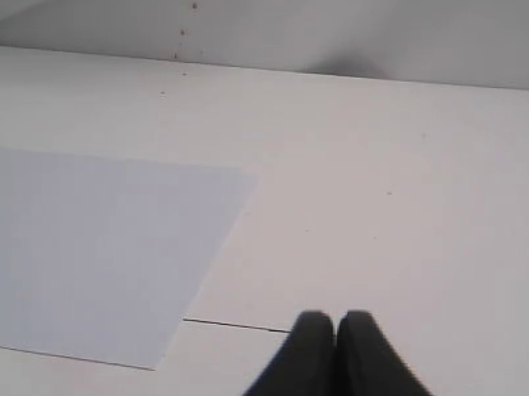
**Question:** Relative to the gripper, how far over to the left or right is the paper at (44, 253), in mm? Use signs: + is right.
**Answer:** -181

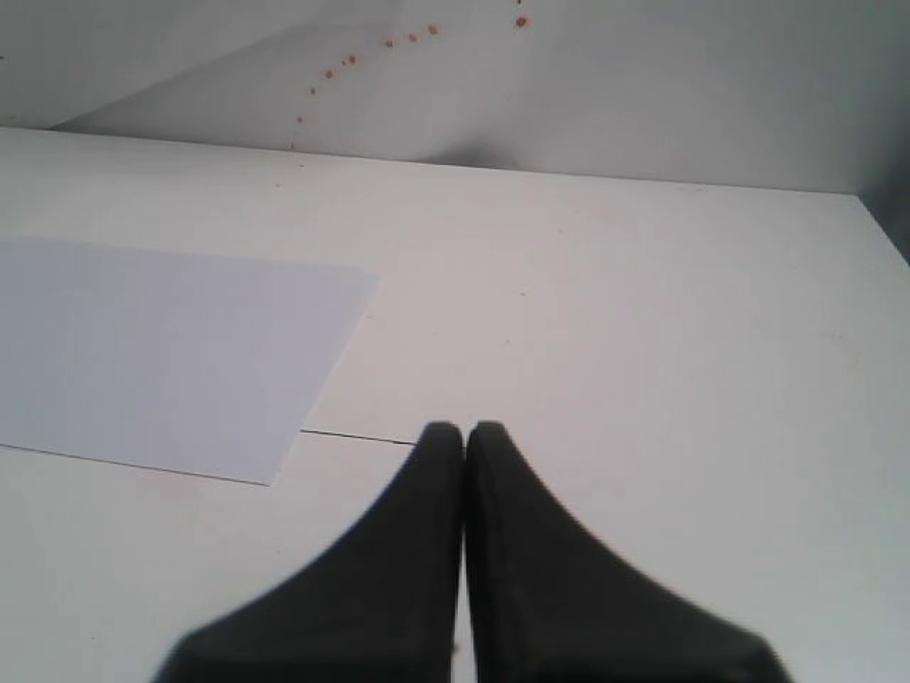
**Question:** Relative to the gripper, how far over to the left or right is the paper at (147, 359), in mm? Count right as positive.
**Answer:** -183

